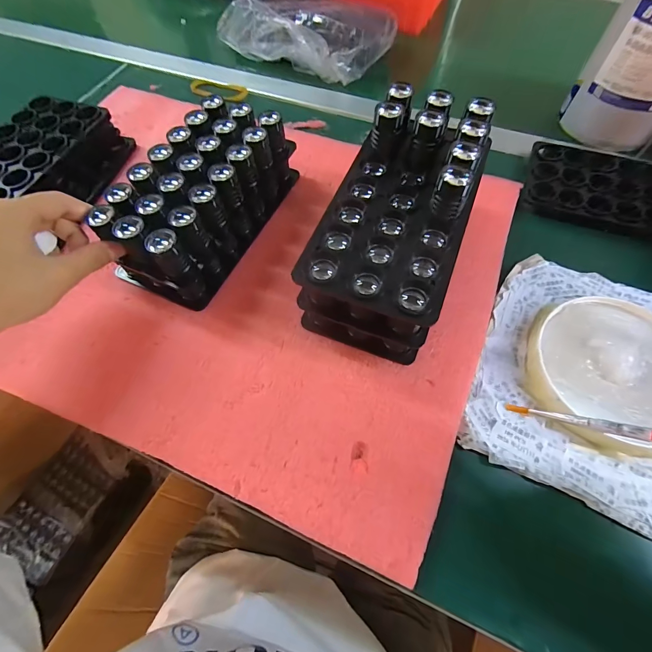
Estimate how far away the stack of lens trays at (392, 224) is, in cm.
26.9
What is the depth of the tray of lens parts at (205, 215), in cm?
30.7
